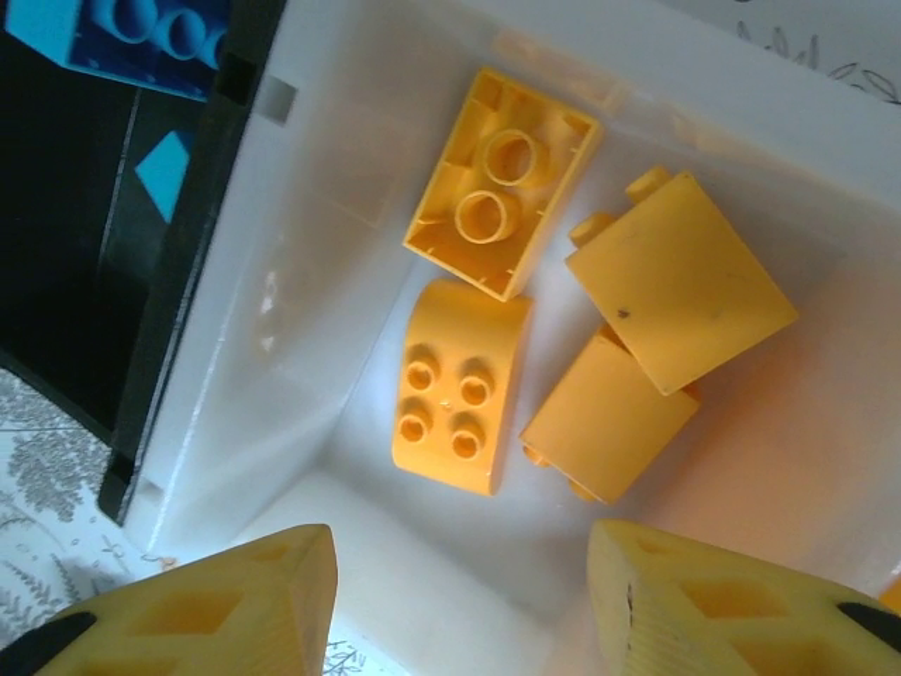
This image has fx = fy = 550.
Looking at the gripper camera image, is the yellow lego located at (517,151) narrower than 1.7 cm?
nope

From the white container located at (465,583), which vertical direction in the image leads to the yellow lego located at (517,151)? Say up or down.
up

